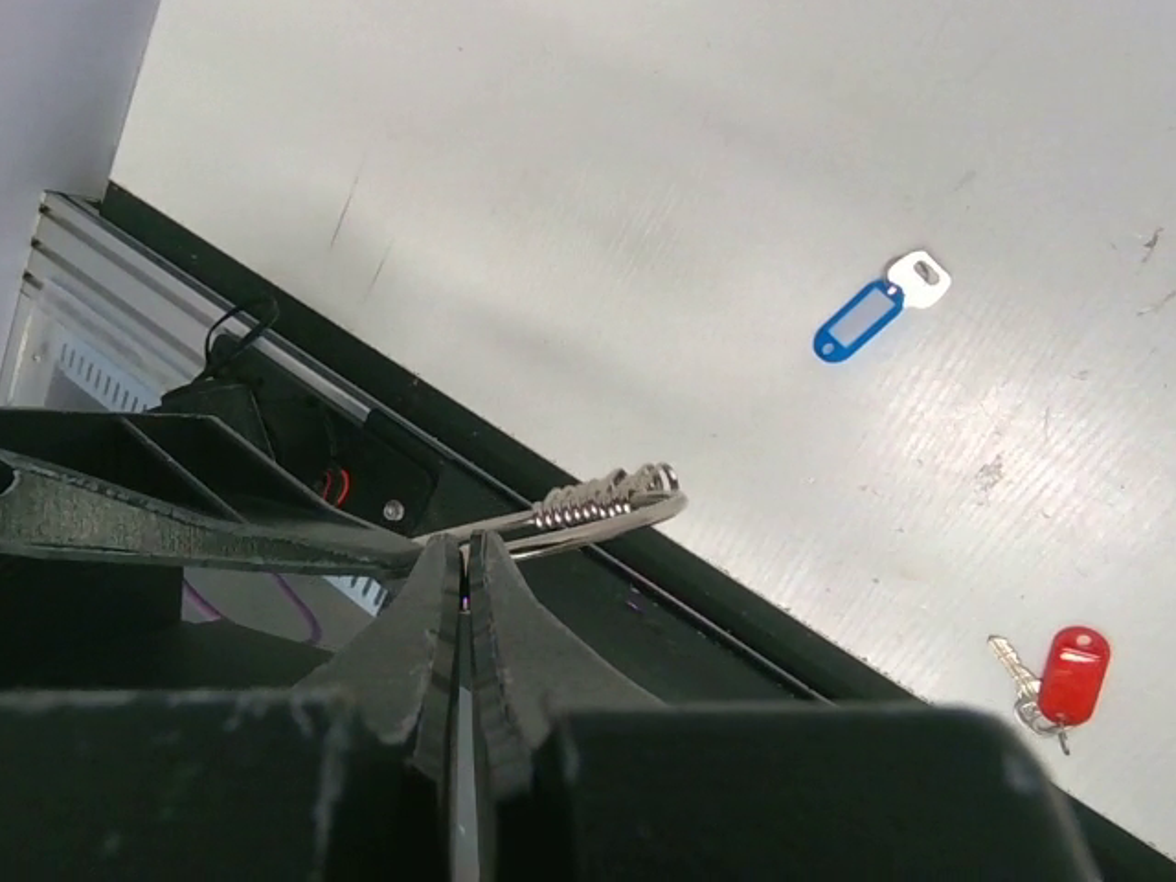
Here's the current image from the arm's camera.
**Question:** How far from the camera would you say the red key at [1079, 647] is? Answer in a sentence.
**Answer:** It's about 37.2 centimeters away.

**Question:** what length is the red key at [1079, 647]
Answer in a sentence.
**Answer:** That's around 4.9 centimeters.

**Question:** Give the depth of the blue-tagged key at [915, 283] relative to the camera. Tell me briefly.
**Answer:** Depth: 38.0 centimeters.

